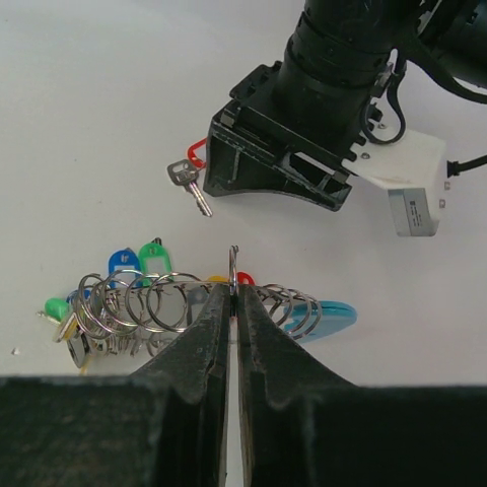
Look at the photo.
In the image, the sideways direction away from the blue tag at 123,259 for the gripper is right.
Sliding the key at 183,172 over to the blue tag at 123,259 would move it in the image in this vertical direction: down.
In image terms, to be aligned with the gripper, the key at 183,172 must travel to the right.
